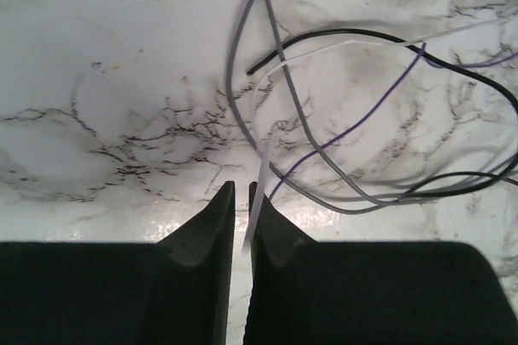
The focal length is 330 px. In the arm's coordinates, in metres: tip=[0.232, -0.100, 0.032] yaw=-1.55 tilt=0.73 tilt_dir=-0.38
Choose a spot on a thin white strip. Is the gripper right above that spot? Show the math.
Thin white strip: pixel (263, 157)
Where the gripper would land: (216, 169)
Gap right in the image: about 0.025 m
Gap up in the image: about 0.005 m
Image right, in the arm's axes = (cos(yaw), sin(yaw)) = (cos(-1.55), sin(-1.55)) = (0.021, -1.000)
Image up, in the arm's axes = (-sin(yaw), cos(yaw)) = (1.000, 0.021)
Move = gap right * image right + gap up * image up = 0.025 * (0.021, -1.000) + 0.005 * (1.000, 0.021) = (0.006, -0.025) m
New position = tip + move = (0.232, -0.100) + (0.006, -0.025) = (0.238, -0.125) m
Length of the move = sqrt(0.006^2 + (-0.025)^2) = 0.026 m
Lined up (within 0.02 m)? 0.026 >= 0.02, so no
